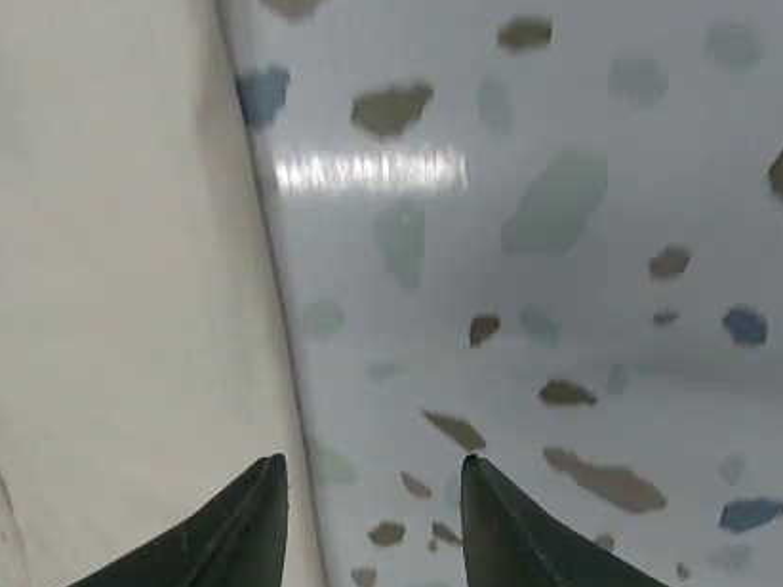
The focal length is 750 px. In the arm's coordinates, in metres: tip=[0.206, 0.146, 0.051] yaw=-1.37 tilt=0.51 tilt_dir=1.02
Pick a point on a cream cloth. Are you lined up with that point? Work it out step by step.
Cream cloth: pixel (23, 77)
Going straight down, the gripper lands at: (444, 360)
Error right in the image ≈ -0.113 m
Error up in the image ≈ 0.060 m
Image right, in the arm's axes = (cos(yaw), sin(yaw)) = (cos(-1.37), sin(-1.37)) = (0.199, -0.980)
Image up, in the arm's axes = (-sin(yaw), cos(yaw)) = (0.980, 0.199)
Move = error right × image right + error up × image up = -0.113 × (0.199, -0.980) + 0.060 × (0.980, 0.199) = (0.036, 0.123) m
Target = tip + move = (0.206, 0.146) + (0.036, 0.123) = (0.242, 0.269) m
Distance to move = √(0.036² + 0.123²) = 0.128 m
Lined up (within 0.02 m)? 0.128 ≥ 0.02, so no
